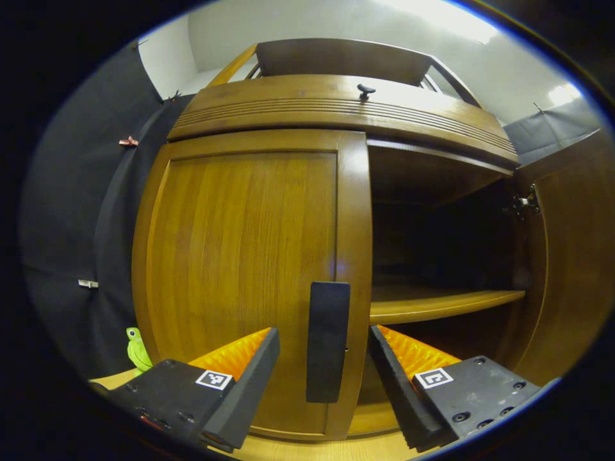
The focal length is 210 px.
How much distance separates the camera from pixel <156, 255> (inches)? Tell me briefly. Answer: 7.6 in from the camera.
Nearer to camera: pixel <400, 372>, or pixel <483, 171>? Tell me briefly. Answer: Going with pixel <400, 372>.
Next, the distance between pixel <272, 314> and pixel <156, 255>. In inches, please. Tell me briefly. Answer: About 6.1 in, straight-line.
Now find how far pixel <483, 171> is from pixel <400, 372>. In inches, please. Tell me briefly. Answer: Just about 13.1 in.
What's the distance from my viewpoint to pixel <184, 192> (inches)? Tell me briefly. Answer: About 8.1 in.
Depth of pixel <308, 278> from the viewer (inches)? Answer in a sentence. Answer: The depth is 7.3 in.
